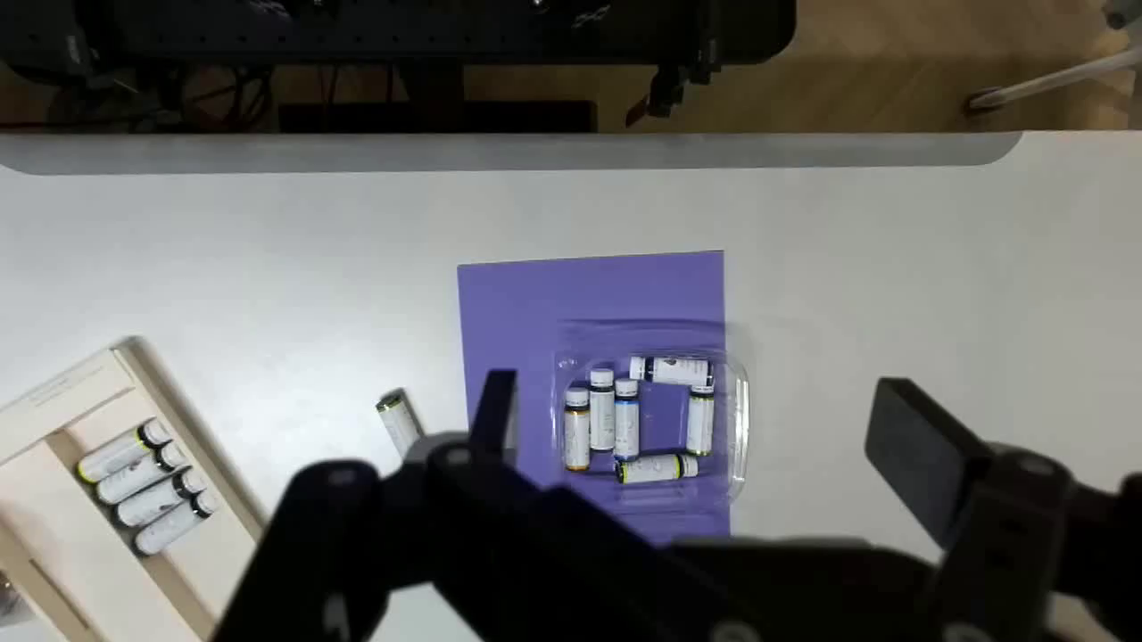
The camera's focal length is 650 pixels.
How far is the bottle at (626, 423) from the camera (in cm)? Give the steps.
Real size: about 7.8 cm
Endpoints: (626, 379), (626, 460)
Apparent size = 460 - 379 = 81 px
Distance = focal length * real size / apparent size = 650 * 7.8 / 81 = 62.6 cm
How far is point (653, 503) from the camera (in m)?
0.66
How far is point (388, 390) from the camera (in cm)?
61.4
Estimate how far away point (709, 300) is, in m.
0.65
